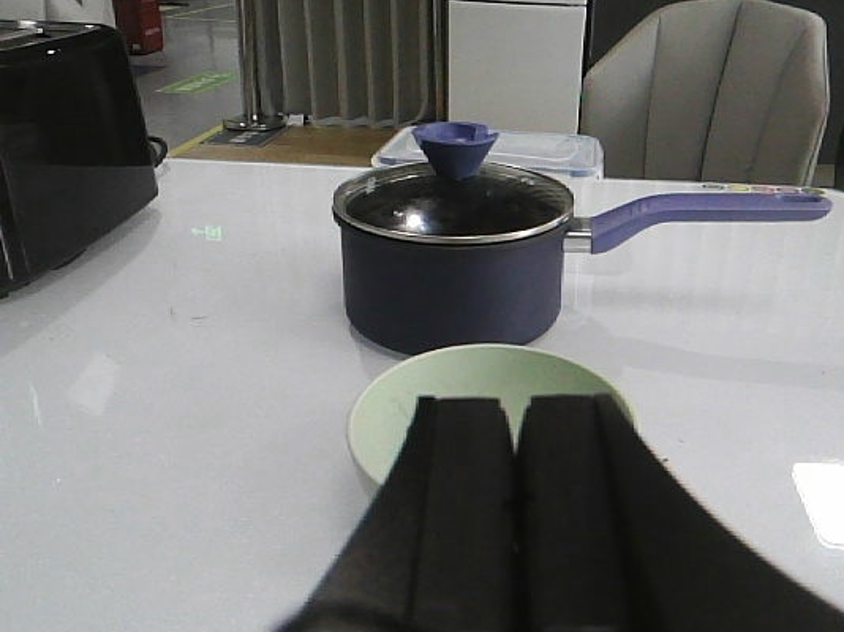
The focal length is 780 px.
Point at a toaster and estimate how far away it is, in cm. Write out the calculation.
Pixel: (75, 154)
Edges: (79, 24), (79, 253)
Apparent span = 253 - 24 = 229 px
True span ≈ 19.5 cm
Depth = focal length * true span / apparent span = 780 * 19.5 / 229 = 66.4 cm
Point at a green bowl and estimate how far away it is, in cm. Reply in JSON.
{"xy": [508, 373], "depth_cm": 43.2}
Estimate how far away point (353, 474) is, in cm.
41.8
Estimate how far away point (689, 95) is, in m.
1.70
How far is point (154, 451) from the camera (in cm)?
43.0
